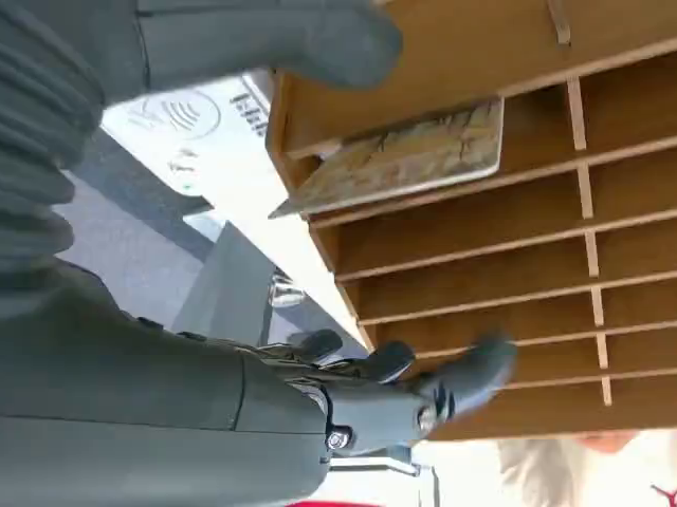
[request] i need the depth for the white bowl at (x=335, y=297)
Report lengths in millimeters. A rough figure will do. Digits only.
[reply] not found
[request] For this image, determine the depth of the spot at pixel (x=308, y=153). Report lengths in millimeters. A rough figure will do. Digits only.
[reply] 159
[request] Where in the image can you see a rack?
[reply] (x=670, y=158)
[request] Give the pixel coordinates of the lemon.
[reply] can't see any lemon
